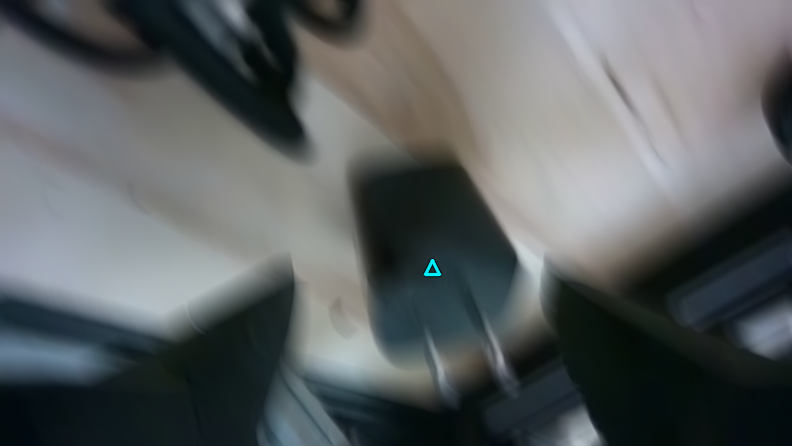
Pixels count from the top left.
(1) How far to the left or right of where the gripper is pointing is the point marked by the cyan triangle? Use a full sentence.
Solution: To line the gripper up with the point marked by the cyan triangle, it needs to move 0.003 meters to the left.
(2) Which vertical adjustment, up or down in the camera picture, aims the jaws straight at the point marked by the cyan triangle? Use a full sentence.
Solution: To be aimed dead at the point marked by the cyan triangle, I should move in my camera view up.
